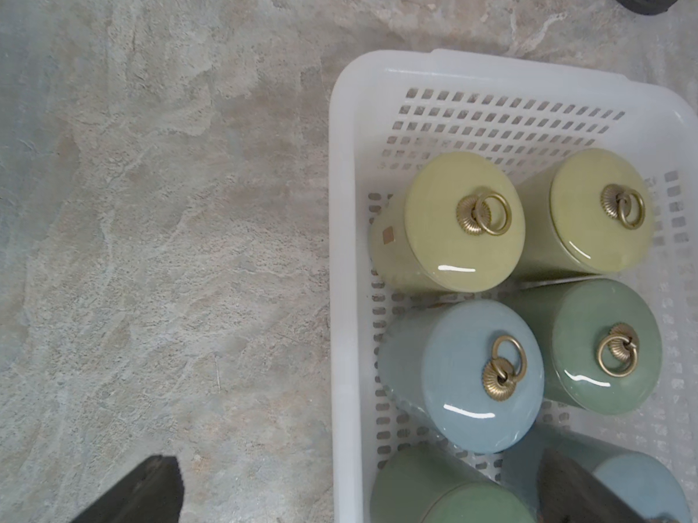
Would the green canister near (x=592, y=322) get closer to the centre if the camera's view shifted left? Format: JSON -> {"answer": "no"}
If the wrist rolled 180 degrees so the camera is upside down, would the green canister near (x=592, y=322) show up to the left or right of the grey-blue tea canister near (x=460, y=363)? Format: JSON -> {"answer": "left"}
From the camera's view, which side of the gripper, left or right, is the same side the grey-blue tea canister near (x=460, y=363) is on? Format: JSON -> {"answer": "right"}
